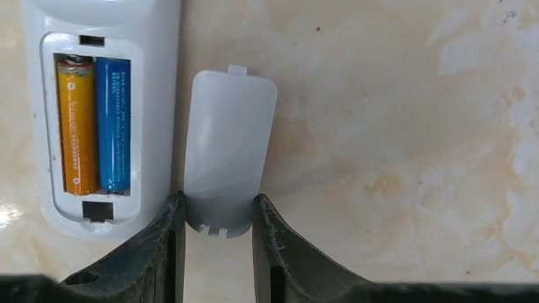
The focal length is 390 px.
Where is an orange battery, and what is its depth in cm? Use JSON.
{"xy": [75, 71], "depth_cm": 10.7}
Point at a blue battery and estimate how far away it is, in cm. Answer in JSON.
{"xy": [113, 67], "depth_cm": 10.9}
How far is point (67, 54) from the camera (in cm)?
10.6
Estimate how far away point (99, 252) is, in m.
0.16
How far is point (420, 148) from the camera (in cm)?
15.1
